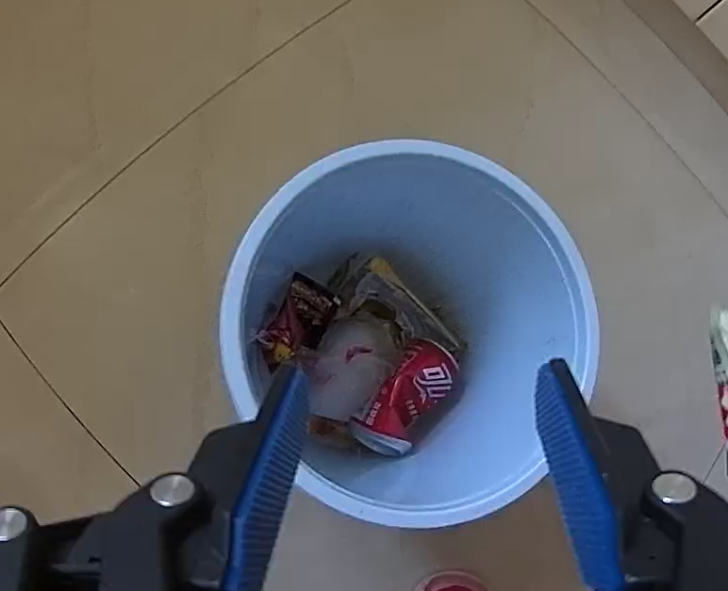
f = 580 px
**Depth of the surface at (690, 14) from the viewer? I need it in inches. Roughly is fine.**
27 in

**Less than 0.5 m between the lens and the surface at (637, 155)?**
no

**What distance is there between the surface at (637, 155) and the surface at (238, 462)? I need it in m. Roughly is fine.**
0.79 m

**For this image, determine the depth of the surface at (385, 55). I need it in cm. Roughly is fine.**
68 cm

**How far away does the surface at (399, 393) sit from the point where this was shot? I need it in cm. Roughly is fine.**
50 cm

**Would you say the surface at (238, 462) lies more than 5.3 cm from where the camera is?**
yes

